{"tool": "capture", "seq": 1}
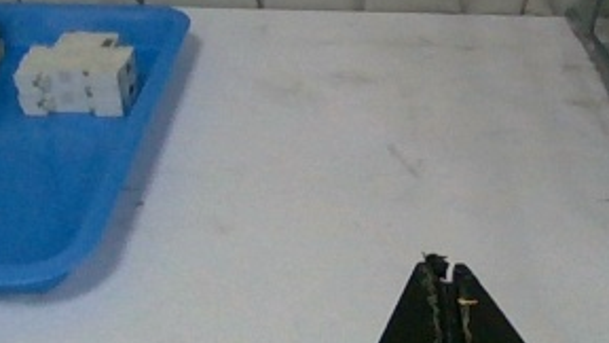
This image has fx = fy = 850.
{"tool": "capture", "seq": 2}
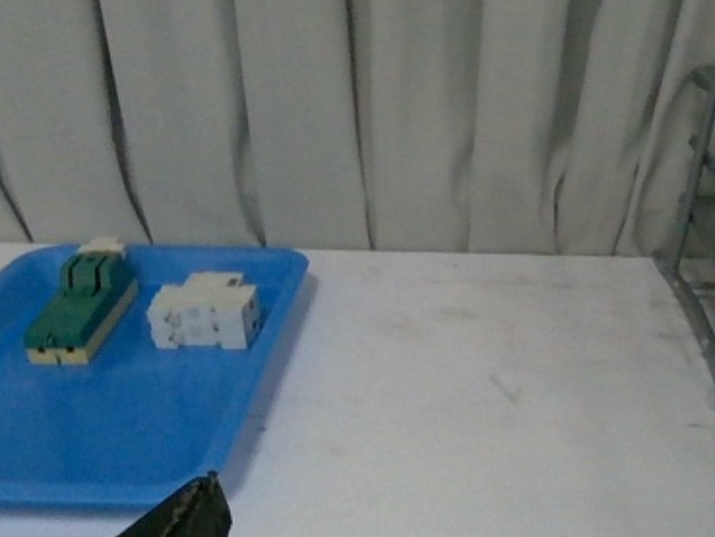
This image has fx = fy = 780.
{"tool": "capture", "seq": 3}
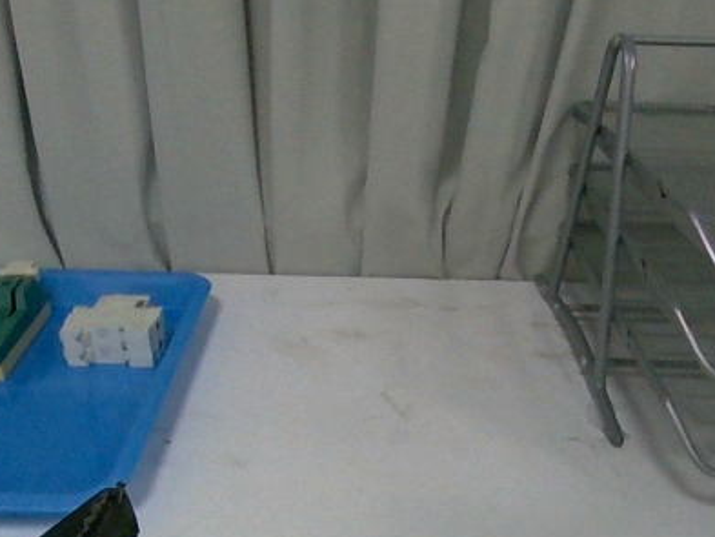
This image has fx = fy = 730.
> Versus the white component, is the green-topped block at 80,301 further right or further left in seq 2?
left
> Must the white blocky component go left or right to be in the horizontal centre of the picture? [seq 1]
right
